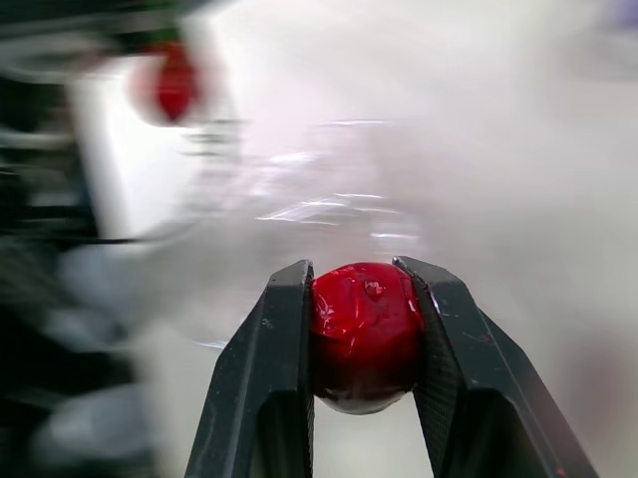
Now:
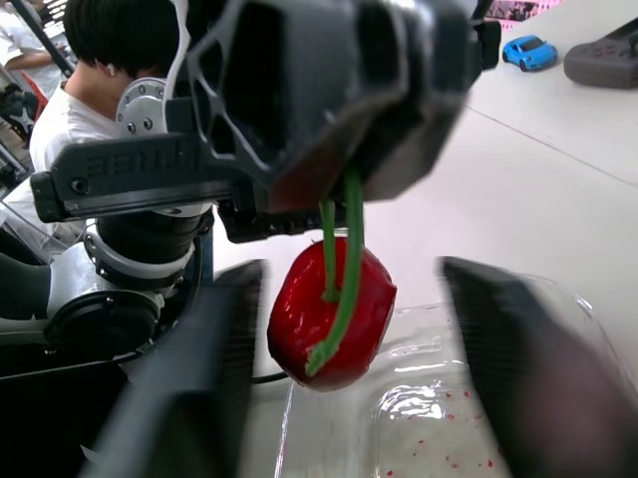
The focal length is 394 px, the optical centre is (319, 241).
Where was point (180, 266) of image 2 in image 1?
[39, 139]
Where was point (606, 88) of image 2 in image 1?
out of view
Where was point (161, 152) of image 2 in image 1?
moved
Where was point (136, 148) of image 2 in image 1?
moved
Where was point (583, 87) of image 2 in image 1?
out of view
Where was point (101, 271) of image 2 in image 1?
out of view
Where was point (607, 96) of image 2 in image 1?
out of view
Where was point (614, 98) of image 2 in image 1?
out of view
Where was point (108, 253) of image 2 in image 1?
out of view
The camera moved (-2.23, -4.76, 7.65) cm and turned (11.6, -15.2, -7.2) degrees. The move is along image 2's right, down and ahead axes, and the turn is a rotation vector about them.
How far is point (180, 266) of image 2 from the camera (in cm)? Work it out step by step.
Same point in image 1: (39, 139)
Lens distortion: small
Without the rotation = (39, 139) rotated by (-11.6, 15.2, 7.2) degrees = (188, 206)
Disparity in y = 206 − 266 = -60 px
Pixels from centre = 206 − 241 = -35 px
Depth = (focal length × move down − pixels from centre × move ahead) / disparity = (394 × (-4.76) − (-35) × 7.65) / (-60) = (-1875.44 − (-267.75)) / (-60) = -1607.69 / (-60) = 26.8 cm
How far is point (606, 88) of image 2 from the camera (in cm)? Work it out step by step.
Same point in image 1: out of view, so can't triangulate
Depth ≈ 44.6 cm
